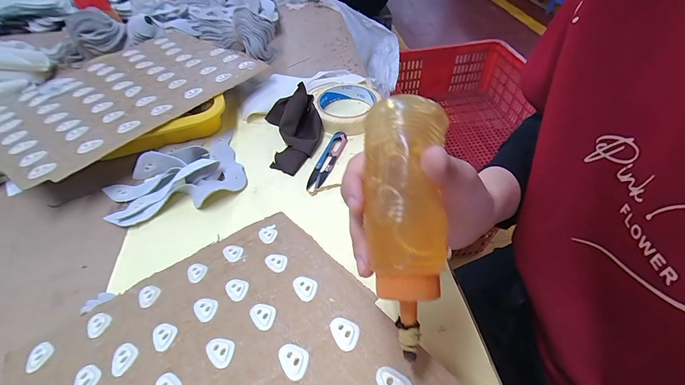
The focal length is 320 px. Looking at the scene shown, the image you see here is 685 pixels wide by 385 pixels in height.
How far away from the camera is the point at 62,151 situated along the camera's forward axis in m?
0.358

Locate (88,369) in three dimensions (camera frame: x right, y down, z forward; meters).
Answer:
(-0.178, 0.124, 0.227)

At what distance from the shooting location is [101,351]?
0.241 m

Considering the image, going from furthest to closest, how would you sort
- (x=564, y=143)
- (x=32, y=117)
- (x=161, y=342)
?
(x=32, y=117) → (x=564, y=143) → (x=161, y=342)

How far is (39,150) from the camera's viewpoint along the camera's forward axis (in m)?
0.362

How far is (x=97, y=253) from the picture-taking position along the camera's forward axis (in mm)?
330

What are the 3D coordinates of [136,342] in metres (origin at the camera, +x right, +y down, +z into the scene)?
(-0.153, 0.112, 0.241)

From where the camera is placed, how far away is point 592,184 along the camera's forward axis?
244mm

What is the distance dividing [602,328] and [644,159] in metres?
0.130

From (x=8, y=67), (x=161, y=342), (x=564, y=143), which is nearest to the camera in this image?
(x=161, y=342)

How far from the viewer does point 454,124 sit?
1044mm

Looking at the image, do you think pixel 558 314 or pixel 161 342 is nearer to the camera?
pixel 161 342

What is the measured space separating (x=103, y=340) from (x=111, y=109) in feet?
0.949

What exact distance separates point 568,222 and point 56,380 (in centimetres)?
39.8

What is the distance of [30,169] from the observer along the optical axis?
0.344 metres

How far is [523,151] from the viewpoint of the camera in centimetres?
32.9

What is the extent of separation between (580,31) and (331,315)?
0.868 ft

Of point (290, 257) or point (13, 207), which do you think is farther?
point (13, 207)

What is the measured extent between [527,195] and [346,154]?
20.9 cm

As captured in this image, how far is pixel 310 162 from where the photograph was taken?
0.404 m

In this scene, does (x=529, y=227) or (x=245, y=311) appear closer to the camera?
(x=245, y=311)

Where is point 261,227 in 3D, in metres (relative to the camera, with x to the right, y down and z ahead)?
(-0.083, 0.035, 0.332)

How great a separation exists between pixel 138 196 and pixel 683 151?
468 millimetres
